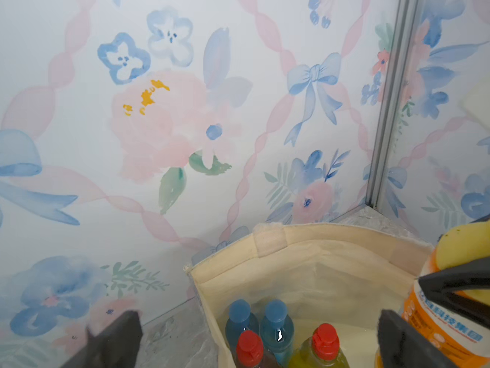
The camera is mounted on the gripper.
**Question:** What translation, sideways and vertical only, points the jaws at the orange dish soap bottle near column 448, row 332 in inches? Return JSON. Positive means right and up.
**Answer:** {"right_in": 4.8, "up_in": -2.7}

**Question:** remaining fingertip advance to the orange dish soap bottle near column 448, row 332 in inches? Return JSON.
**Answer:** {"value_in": 1.6}

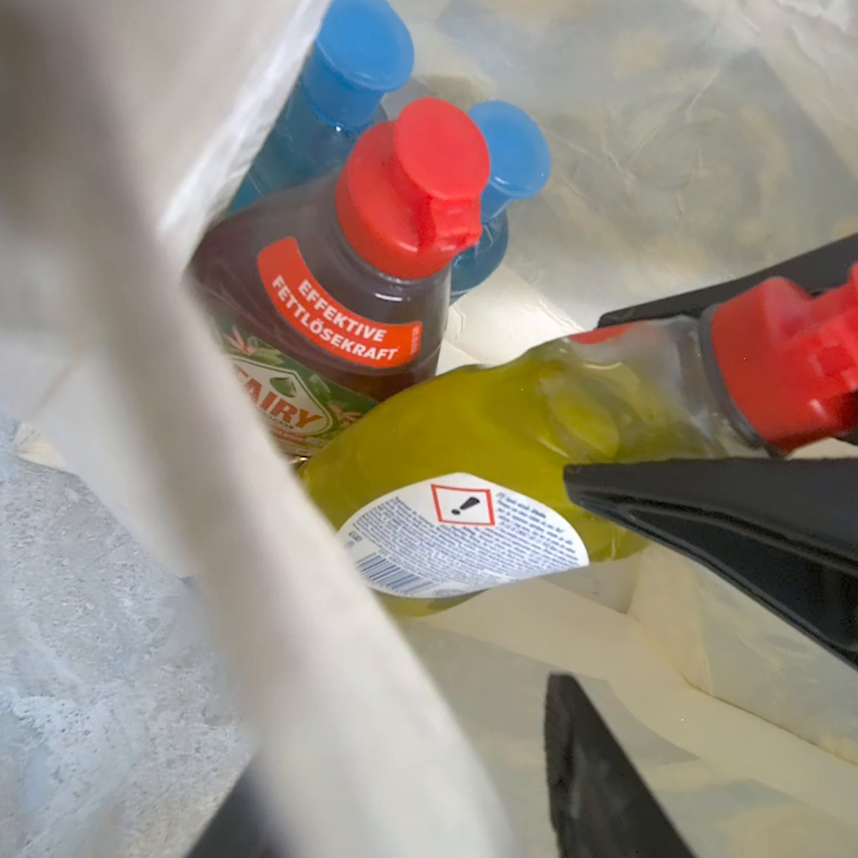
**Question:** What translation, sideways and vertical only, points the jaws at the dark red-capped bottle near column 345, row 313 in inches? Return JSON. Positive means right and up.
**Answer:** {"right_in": -0.9, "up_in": 1.5}

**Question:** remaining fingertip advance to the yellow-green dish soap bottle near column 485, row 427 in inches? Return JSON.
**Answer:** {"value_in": 2.3}

